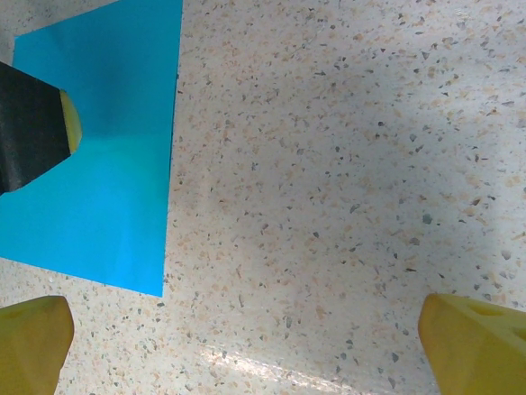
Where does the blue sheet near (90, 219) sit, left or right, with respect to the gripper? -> Left.
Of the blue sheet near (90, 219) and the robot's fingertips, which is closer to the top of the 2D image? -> The blue sheet near (90, 219).
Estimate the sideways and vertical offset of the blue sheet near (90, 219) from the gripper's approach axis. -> Left: 0.105 metres / down: 0.058 metres.
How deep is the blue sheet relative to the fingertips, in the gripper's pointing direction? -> 0.138 metres.
